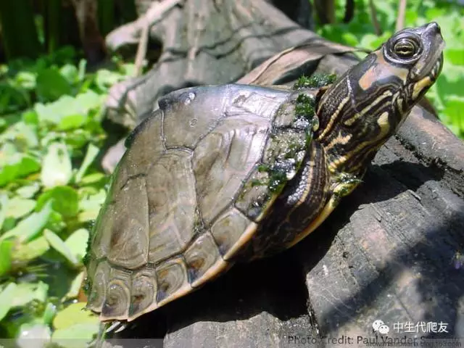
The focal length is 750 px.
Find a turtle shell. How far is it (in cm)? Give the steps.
Pixel: (191, 191)
Edge pixels: (93, 309), (280, 89)
Apparent size = √((280 − 93)² + (309 − 89)²) = 289 px
Actual size ≈ 15.8 cm
Distance = focal length × actual size ÷ apparent size = 750 × 15.8 ÷ 289 = 41.0 cm
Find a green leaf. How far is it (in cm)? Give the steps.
Pixel: (74, 316)
Edge pixels: (53, 320), (94, 314)
Apparent size = √((94 − 53)² + (320 − 314)²) = 41 px
Actual size ≈ 2.7 cm
Distance = focal length × actual size ÷ apparent size = 750 × 2.7 ÷ 41 = 49.4 cm
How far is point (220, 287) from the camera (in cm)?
40.8
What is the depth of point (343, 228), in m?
0.396
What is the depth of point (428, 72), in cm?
39.0
